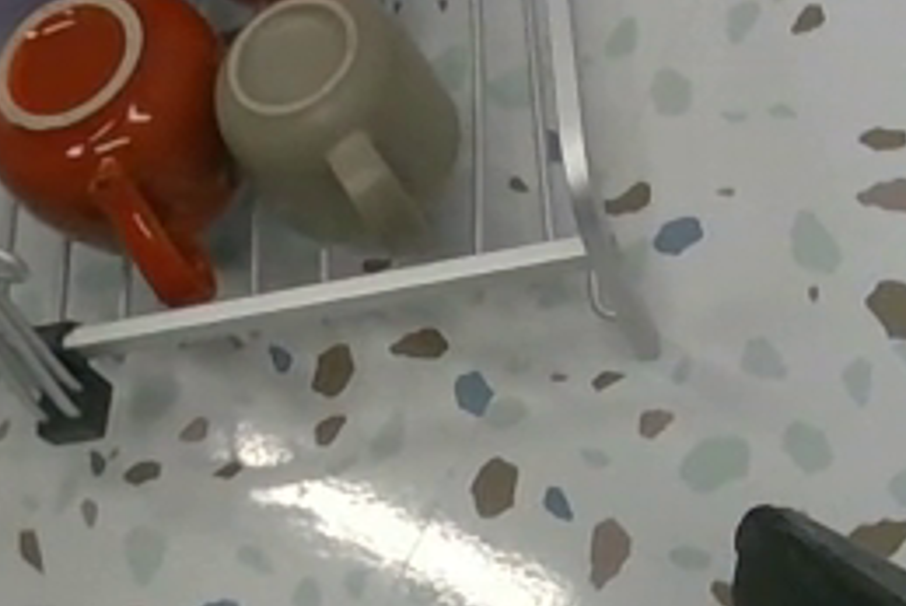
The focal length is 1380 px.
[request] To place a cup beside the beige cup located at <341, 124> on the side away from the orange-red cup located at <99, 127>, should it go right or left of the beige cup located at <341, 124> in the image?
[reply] Right
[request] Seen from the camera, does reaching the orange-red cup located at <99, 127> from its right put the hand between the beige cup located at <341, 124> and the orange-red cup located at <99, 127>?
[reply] Yes
